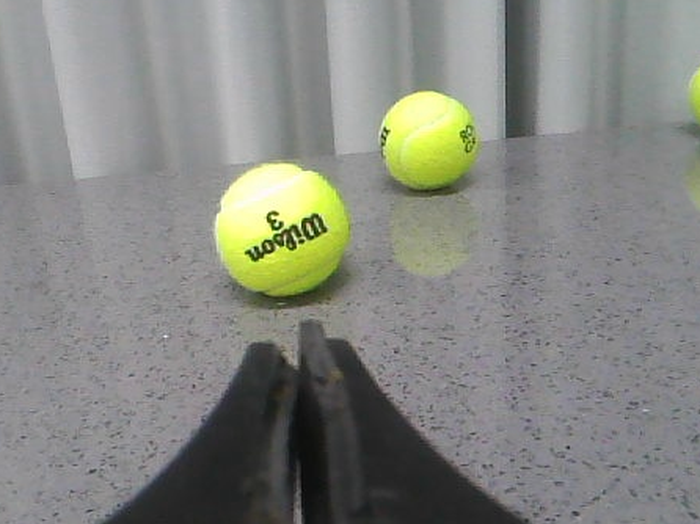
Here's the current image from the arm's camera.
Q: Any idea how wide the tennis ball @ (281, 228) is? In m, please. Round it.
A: 0.07 meters.
